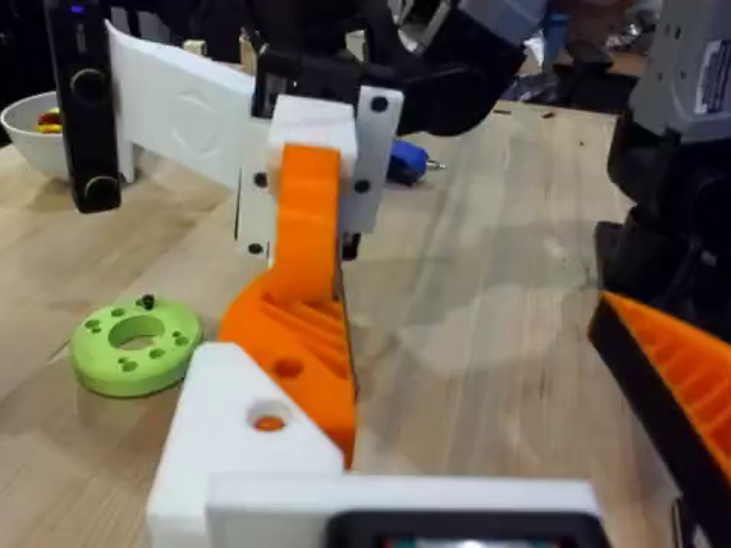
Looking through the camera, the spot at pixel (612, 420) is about 15 inches away.
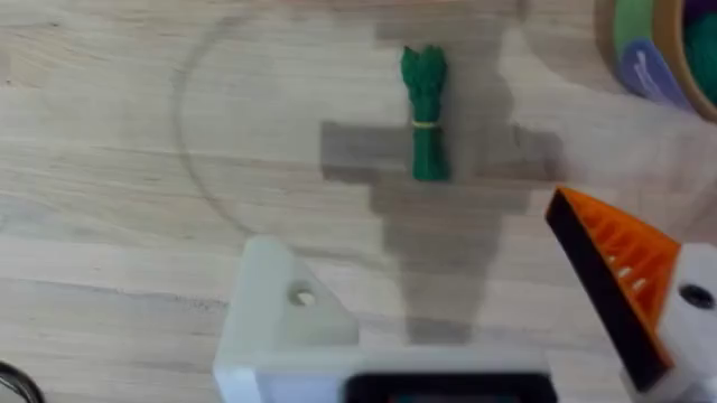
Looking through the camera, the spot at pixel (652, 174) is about 13 inches away.
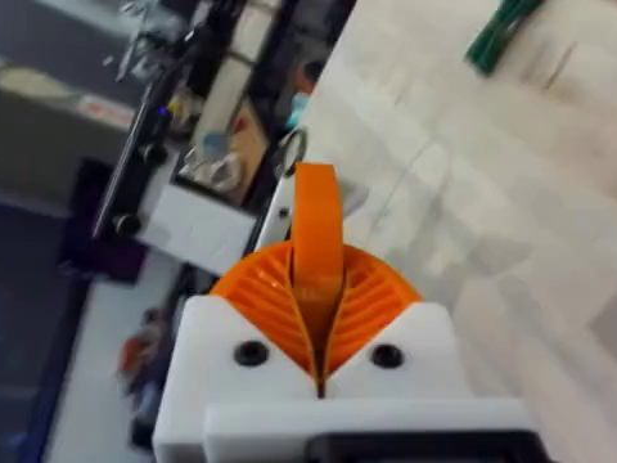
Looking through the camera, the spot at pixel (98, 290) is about 97 inches away.
